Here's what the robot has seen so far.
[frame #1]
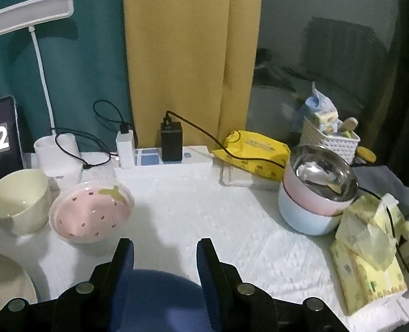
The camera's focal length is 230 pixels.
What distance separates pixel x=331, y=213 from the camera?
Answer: roughly 27.8 centimetres
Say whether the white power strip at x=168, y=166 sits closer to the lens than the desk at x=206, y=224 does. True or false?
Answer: false
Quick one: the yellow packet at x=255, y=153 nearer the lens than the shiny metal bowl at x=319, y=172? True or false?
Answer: false
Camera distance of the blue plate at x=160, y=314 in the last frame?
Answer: roughly 19.1 centimetres
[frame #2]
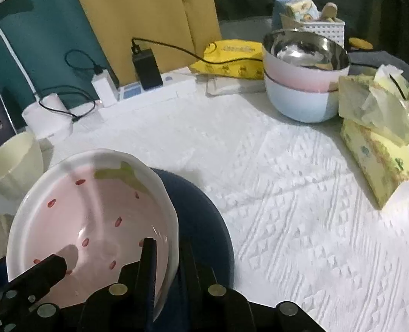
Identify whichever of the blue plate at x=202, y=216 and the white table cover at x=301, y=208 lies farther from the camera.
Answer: the white table cover
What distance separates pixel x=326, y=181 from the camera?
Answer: roughly 23.7 centimetres
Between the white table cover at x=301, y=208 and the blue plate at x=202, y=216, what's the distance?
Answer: roughly 12.8 centimetres
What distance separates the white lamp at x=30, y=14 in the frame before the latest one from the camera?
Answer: roughly 22.9 centimetres
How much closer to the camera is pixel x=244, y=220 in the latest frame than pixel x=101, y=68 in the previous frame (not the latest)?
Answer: 16.6 centimetres
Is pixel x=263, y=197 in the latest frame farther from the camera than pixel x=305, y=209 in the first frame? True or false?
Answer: false
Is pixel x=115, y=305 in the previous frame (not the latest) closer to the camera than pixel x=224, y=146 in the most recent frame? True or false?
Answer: true
